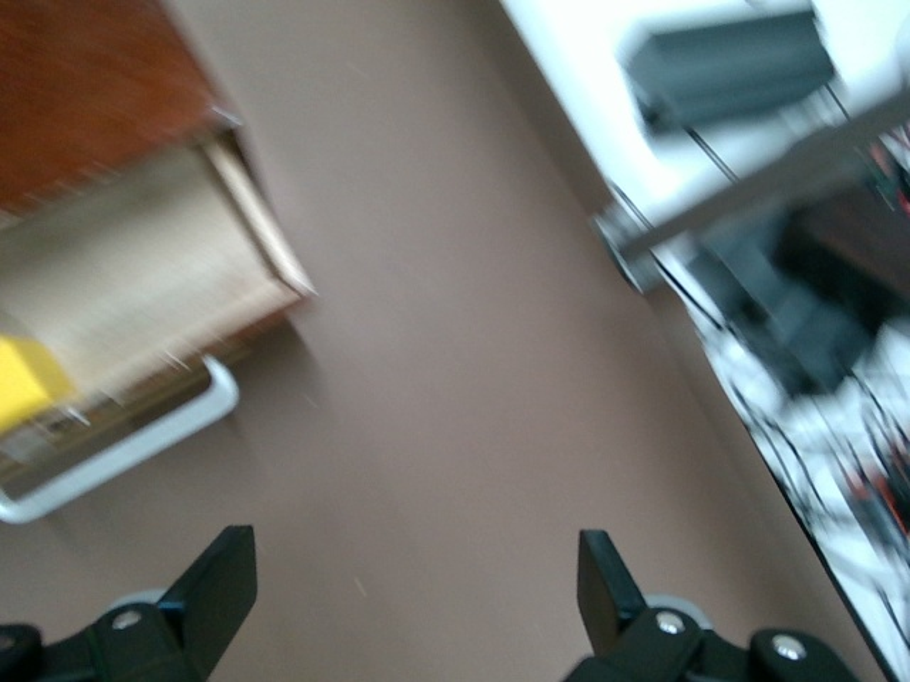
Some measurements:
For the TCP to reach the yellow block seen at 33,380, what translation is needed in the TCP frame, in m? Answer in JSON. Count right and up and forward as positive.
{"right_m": -0.258, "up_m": 0.015, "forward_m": 0.188}

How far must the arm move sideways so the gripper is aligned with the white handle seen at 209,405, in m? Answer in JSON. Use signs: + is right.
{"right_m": -0.159}

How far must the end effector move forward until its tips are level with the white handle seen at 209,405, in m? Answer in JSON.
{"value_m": 0.217}

